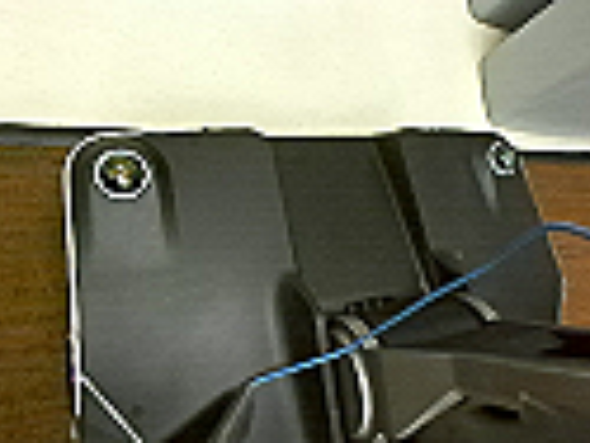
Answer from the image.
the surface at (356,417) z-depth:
39.4 cm
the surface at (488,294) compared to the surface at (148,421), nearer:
the surface at (148,421)
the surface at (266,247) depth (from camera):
48.6 cm
